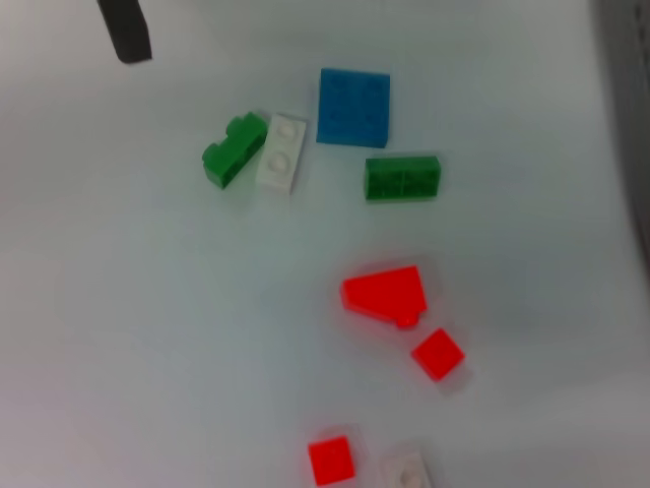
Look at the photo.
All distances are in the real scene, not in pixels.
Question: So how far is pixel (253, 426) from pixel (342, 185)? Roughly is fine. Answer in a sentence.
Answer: That's roughly 11 centimeters.

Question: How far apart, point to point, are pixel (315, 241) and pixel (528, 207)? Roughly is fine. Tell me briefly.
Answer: Estimated: 10 centimeters.

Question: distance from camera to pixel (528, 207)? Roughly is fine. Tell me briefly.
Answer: Close to 28 centimeters.

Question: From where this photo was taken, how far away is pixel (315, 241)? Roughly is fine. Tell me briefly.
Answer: Depth: 27 centimeters.

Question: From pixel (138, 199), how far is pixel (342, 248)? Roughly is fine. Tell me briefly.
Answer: 9 centimeters or so.

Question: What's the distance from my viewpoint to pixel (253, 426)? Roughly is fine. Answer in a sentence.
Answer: It's about 25 centimeters away.

